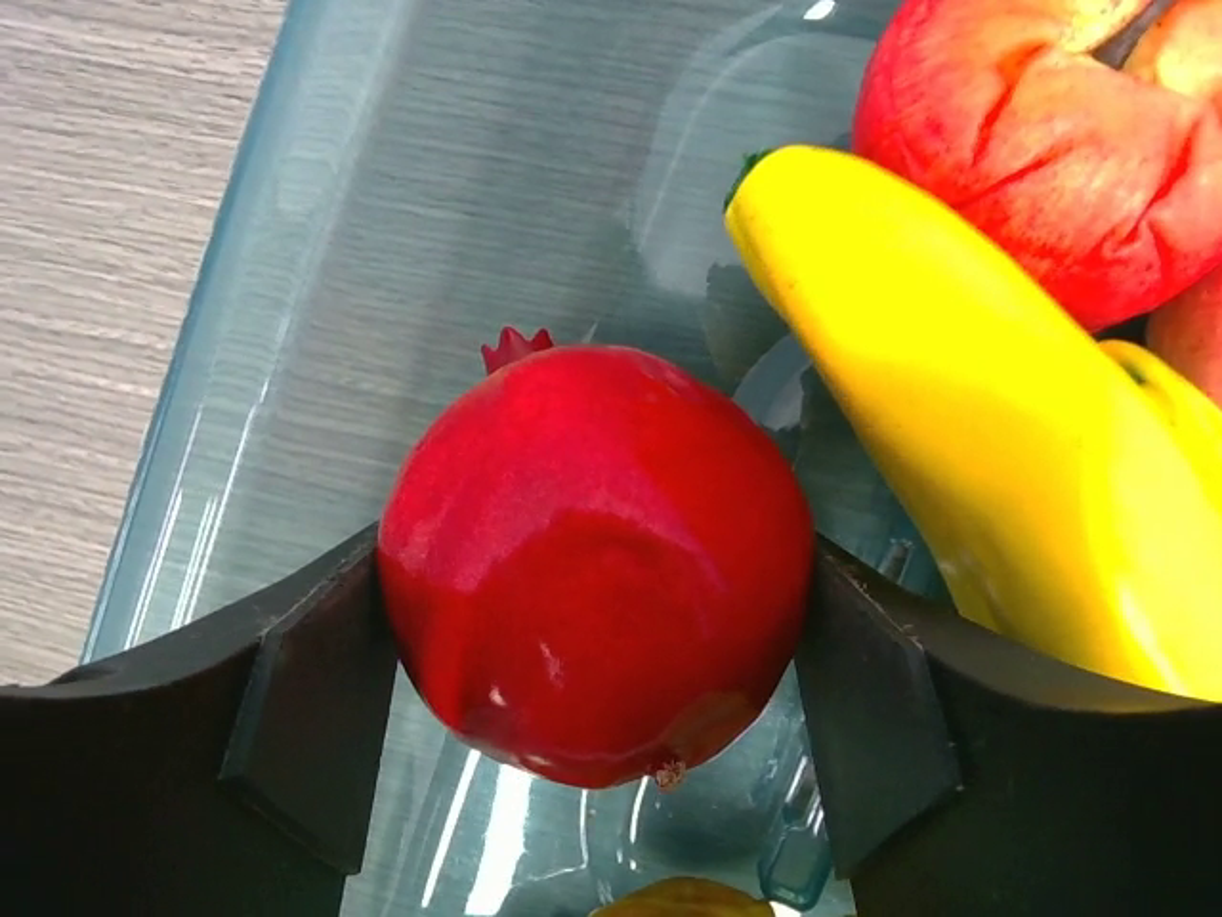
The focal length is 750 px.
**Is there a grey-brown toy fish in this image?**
No

**Give a pixel on a red fruit, and its distance along the optical axis in cm.**
column 596, row 535, 10.3 cm

**At which pixel can you see a banana, and how far away, in cm?**
column 936, row 421, 10.4 cm

**Is a blue tray visible?**
Yes

